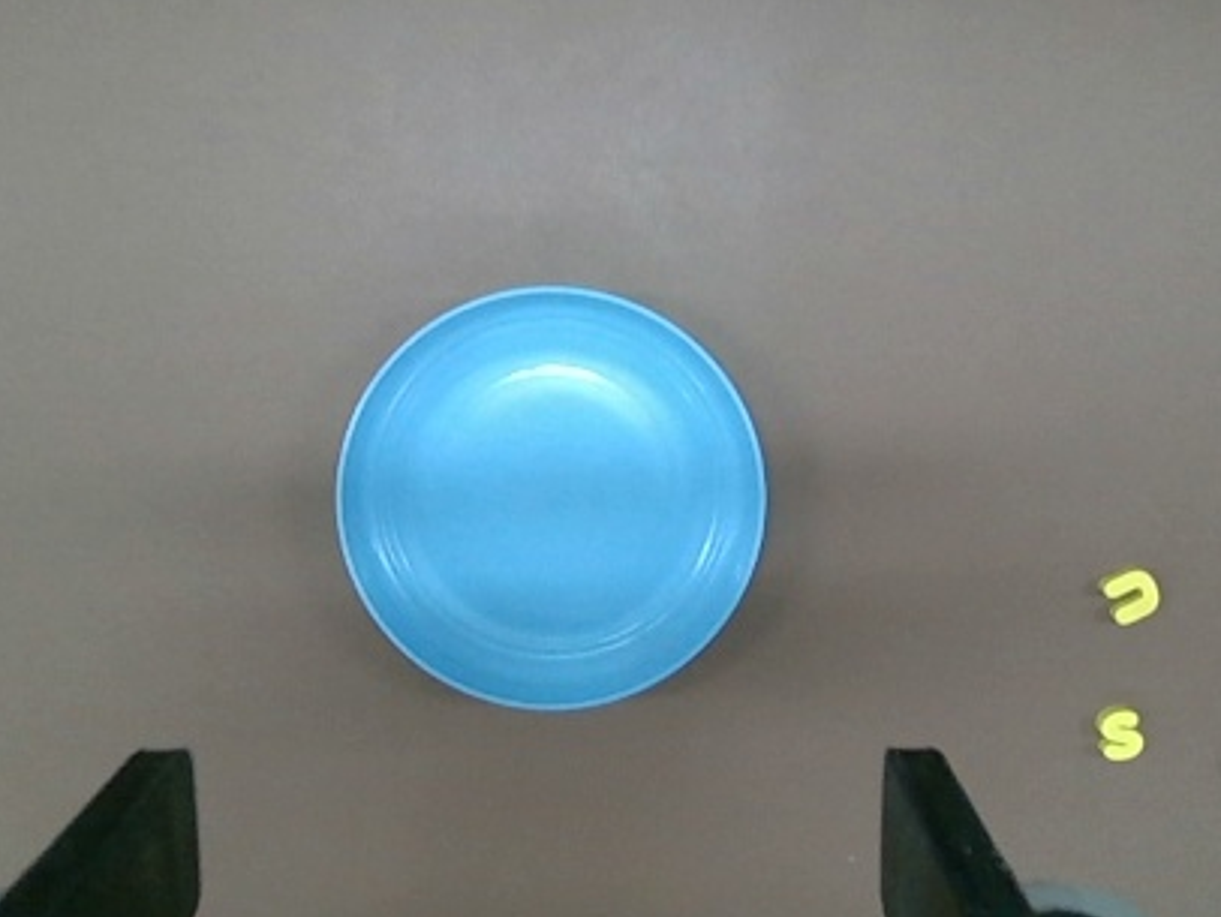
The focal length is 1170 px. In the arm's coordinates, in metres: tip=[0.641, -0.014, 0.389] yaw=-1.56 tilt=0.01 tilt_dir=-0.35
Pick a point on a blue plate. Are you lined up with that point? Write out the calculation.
Blue plate: pixel (551, 458)
Going straight down, the gripper lands at: (593, 402)
Offset right in the picture: about -0.020 m
Offset up in the picture: about -0.027 m
Picture right, in the arm's axes = (cos(yaw), sin(yaw)) = (cos(-1.56), sin(-1.56)) = (0.011, -1.000)
Picture up, in the arm's axes = (-sin(yaw), cos(yaw)) = (1.000, 0.011)
Move = offset right * picture right + offset up * picture up = -0.020 * (0.011, -1.000) + (-0.027) * (1.000, 0.011) = (-0.027, 0.020) m
Target = tip + move = (0.641, -0.014) + (-0.027, 0.020) = (0.614, 0.006) m
Length of the move = sqrt((-0.027)^2 + 0.020^2) = 0.034 m
Lined up (within 0.02 m)? 0.034 >= 0.02, so no
